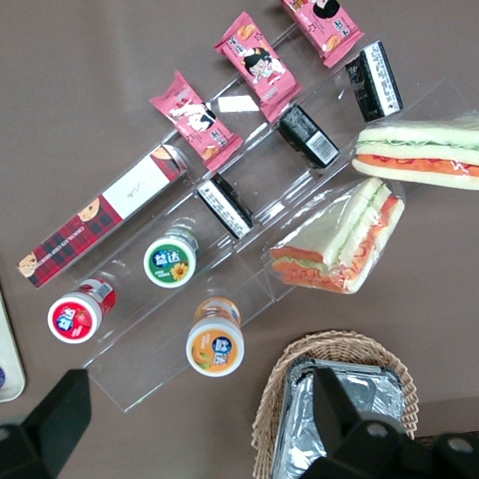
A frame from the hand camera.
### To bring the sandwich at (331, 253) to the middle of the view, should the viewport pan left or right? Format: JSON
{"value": "right"}

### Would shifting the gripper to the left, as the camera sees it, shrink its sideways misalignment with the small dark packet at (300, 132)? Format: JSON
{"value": "no"}

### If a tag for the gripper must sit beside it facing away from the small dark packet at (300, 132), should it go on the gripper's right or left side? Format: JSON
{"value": "left"}

